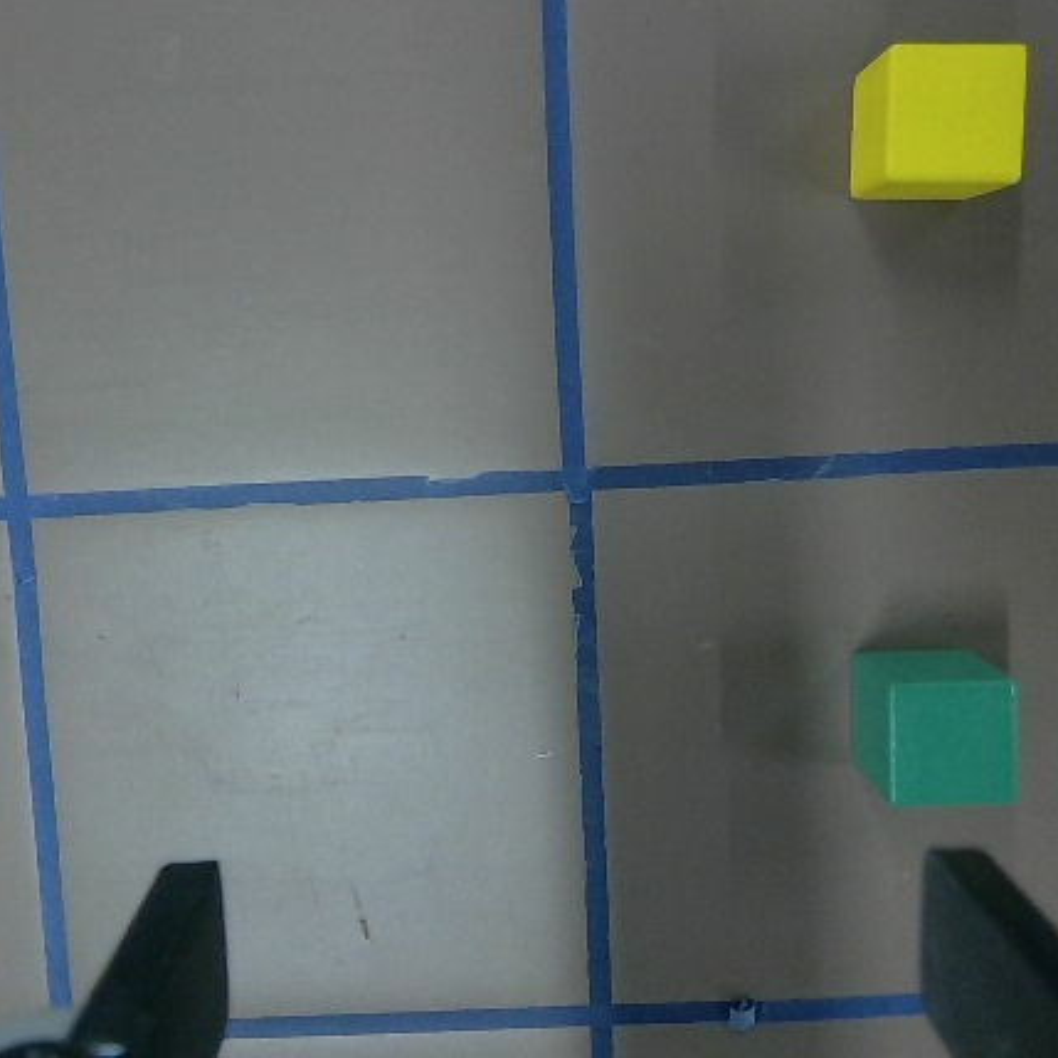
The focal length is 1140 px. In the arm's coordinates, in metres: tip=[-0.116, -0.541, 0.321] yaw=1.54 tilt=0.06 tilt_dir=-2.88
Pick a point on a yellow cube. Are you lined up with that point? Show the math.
Yellow cube: at (943, 122)
Where the gripper would land: (525, 566)
Gap right in the picture ≈ 0.154 m
Gap up in the picture ≈ 0.170 m
Picture right, in the arm's axes = (cos(yaw), sin(yaw)) = (cos(1.54), sin(1.54)) = (0.031, 1.000)
Picture up, in the arm's axes = (-sin(yaw), cos(yaw)) = (-1.000, 0.031)
Move = gap right × picture right + gap up × picture up = 0.154 × (0.031, 1.000) + 0.170 × (-1.000, 0.031) = (-0.165, 0.159) m
New position = tip + move = (-0.116, -0.541) + (-0.165, 0.159) = (-0.281, -0.382) m
Length of the move = √((-0.165)² + 0.159²) = 0.229 m
Lined up (within 0.02 m)? 0.229 ≥ 0.02, so no
